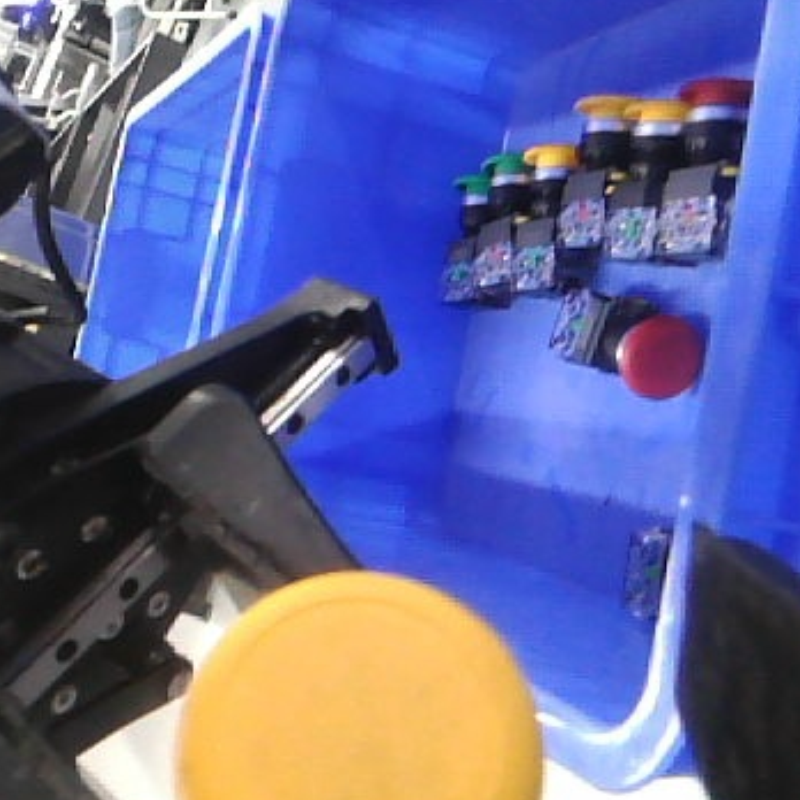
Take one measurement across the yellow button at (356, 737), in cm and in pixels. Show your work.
Actual size ≈ 3.6 cm
Endpoints: (180, 737), (539, 737)
Size in the image = 539 - 180 = 359 px
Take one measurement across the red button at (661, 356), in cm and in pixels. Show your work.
Actual size ≈ 3.7 cm
Endpoints: (631, 387), (691, 327)
Size in the image = sqrt((691 - 631)^2 + (387 - 327)^2) = 85 px
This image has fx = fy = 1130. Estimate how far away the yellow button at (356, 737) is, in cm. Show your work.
Depth = focal length * actual size / size in the image = 1130 * 3.6 / 359 = 11.3 cm
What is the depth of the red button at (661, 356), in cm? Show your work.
Depth = focal length * actual size / size in the image = 1130 * 3.7 / 85 = 49.2 cm
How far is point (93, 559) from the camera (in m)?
0.200
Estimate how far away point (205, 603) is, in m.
0.213
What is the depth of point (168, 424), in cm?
19.3
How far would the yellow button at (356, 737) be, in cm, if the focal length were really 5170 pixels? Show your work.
Depth = focal length * actual size / size in the image = 5170 * 3.6 / 359 = 51.8 cm
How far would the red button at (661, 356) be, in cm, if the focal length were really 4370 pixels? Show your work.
Depth = focal length * actual size / size in the image = 4370 * 3.7 / 85 = 190.2 cm
